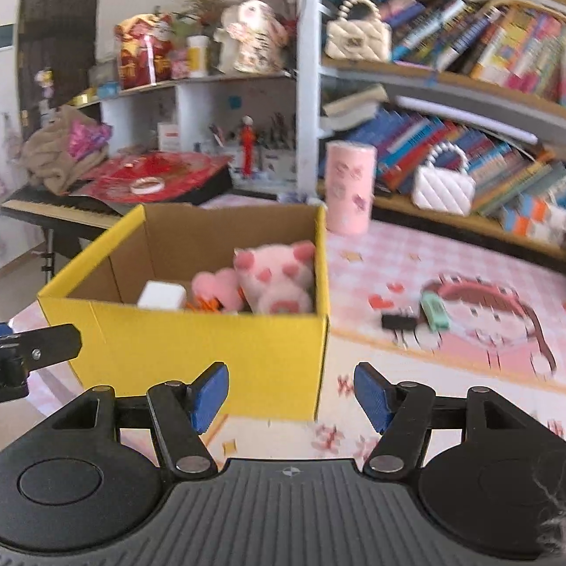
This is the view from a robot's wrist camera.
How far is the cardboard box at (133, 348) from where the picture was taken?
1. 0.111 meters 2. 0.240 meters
2
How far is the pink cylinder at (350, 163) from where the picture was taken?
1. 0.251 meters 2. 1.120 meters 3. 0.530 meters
3
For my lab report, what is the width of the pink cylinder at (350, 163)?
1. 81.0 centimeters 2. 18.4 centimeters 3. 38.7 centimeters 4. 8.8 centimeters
4
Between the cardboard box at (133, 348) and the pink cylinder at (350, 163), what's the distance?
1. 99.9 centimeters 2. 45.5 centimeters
2
